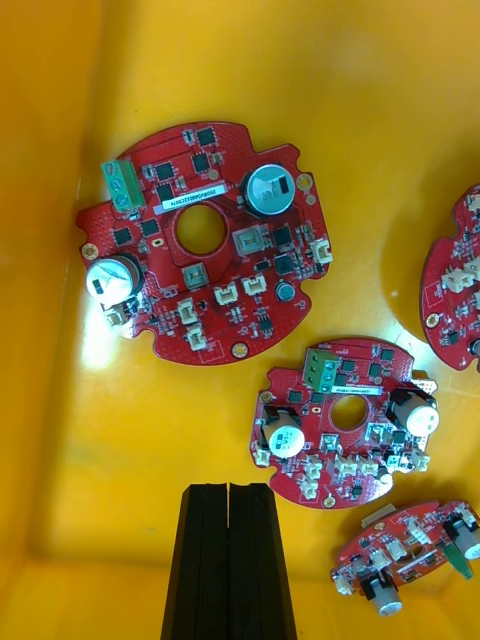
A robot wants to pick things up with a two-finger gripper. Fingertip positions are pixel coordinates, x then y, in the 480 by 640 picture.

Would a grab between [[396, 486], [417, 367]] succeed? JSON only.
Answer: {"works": true}

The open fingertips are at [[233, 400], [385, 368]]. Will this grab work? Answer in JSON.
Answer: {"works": true}

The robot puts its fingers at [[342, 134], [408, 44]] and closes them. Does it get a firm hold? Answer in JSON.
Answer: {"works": false, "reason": "misses"}

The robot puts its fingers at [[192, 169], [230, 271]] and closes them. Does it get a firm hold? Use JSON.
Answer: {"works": false, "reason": "misses"}

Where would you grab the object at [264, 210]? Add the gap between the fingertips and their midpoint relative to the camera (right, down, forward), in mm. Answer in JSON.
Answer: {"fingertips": [[244, 139], [283, 241]], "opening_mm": 38, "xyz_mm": [12, -42, 140]}

